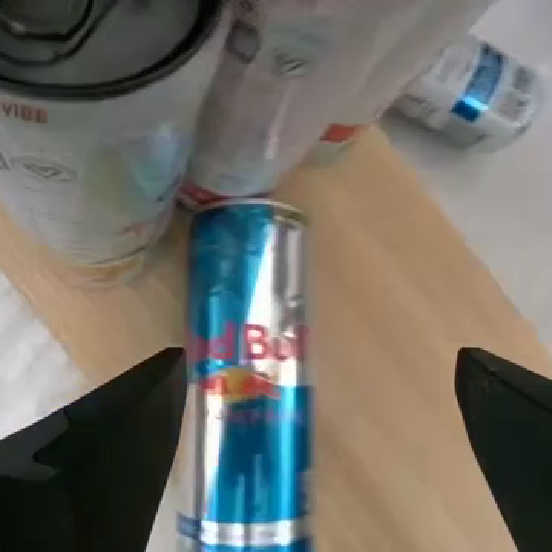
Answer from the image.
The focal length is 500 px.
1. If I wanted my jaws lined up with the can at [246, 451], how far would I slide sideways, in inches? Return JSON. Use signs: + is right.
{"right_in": -0.8}
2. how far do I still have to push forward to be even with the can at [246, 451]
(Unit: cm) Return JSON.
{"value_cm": 4.3}
